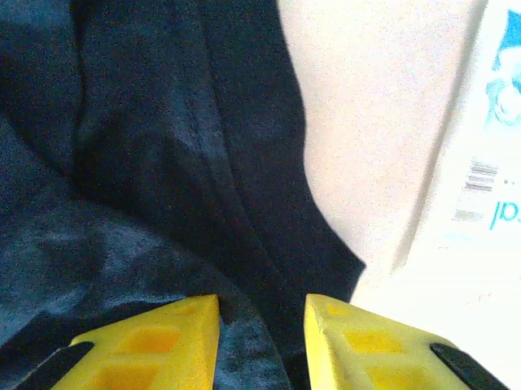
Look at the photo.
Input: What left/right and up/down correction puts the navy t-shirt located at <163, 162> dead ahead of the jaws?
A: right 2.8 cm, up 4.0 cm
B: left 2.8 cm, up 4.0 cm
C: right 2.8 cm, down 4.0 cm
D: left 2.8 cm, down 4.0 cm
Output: B: left 2.8 cm, up 4.0 cm
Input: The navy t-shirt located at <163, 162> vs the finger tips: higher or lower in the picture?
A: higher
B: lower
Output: A: higher
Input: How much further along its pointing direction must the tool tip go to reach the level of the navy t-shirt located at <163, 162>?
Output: 1.5 cm
